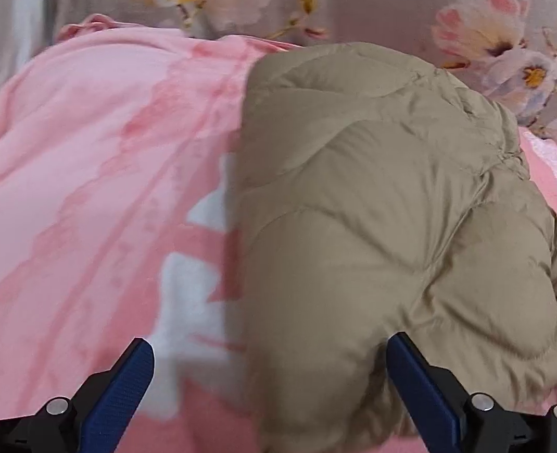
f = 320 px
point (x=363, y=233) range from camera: 14.0 centimetres
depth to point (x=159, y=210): 27.0 centimetres
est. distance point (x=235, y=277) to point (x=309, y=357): 12.0 centimetres
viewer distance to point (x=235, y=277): 22.8 centimetres
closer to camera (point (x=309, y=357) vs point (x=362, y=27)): Point (x=309, y=357)
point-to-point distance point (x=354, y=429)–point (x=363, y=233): 8.7 centimetres
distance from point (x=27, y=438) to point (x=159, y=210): 23.7 centimetres
